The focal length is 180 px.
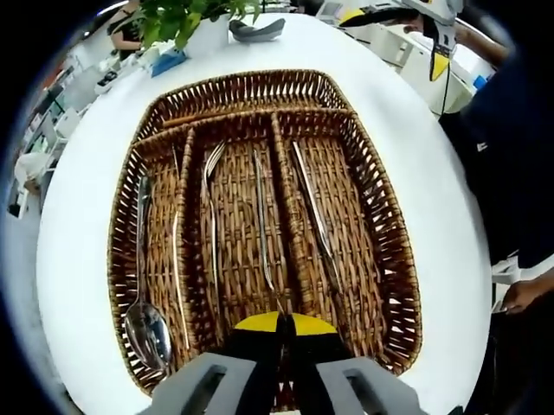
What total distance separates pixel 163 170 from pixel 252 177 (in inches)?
4.38

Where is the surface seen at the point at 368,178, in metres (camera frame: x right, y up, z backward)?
(0.076, 0.042, -0.155)

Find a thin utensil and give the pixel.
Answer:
(175, 259)

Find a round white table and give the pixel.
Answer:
(78,190)

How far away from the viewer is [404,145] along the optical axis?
0.215 metres

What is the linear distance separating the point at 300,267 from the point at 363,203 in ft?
0.325

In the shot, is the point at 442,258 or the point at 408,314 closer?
the point at 408,314

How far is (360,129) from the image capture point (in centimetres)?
14.9

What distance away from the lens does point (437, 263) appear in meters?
0.166

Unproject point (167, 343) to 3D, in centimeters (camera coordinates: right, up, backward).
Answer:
(-10.7, -10.8, -11.0)

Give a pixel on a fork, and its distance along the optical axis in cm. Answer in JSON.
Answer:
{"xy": [210, 194], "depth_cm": 16.7}

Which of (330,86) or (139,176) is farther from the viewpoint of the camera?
(330,86)

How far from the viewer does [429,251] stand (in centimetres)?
17.0

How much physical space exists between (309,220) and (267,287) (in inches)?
2.73

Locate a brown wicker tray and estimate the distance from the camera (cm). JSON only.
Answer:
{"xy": [381, 216], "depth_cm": 14.6}

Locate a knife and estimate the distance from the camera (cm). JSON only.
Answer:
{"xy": [313, 212], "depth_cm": 16.5}

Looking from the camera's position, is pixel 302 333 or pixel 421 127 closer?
pixel 302 333

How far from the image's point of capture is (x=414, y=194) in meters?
0.191

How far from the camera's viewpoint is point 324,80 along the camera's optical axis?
7.34 inches

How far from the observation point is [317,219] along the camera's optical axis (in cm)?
16.4

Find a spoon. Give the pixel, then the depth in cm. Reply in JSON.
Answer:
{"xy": [145, 324], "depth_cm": 10.6}

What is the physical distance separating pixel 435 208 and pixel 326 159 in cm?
16.7

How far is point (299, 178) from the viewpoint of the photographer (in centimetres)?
17.3
